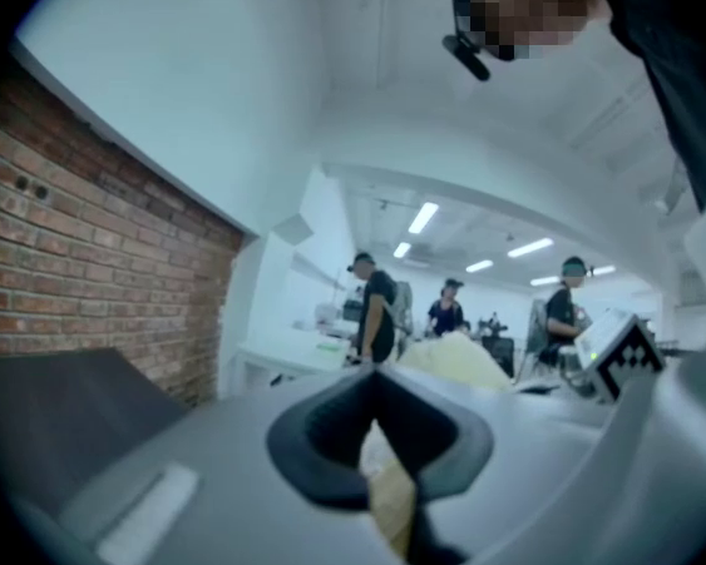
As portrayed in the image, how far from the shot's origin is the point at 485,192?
116.7 cm

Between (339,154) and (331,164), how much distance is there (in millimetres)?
97

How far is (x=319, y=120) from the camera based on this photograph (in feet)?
4.298

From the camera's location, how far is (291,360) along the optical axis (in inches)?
35.98

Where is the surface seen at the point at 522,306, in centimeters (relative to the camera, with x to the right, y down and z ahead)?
(452.4, 70.5, 393.8)

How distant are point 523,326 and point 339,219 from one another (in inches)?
211.45

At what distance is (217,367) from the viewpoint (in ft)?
3.391

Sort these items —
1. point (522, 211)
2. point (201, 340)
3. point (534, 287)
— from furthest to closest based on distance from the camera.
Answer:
1. point (534, 287)
2. point (522, 211)
3. point (201, 340)

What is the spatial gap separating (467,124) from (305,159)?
4.956ft

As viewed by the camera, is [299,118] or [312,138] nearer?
[299,118]

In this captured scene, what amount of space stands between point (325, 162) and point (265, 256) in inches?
32.40

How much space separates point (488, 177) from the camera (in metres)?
1.177

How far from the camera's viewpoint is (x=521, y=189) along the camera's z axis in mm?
1151

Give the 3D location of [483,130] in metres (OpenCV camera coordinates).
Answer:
(1.200, -1.428, 1.211)

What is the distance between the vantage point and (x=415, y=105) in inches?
49.98

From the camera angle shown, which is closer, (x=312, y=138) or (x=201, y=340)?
(x=201, y=340)

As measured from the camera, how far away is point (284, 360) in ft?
2.942

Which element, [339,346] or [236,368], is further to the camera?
[339,346]

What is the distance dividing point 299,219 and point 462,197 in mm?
1295

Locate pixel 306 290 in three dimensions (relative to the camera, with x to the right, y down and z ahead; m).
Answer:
(-0.647, 0.107, 2.607)

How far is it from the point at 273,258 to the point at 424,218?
2.838 metres

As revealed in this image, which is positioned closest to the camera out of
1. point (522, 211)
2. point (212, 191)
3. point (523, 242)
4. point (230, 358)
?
point (212, 191)

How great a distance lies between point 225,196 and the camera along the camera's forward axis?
29.12 inches
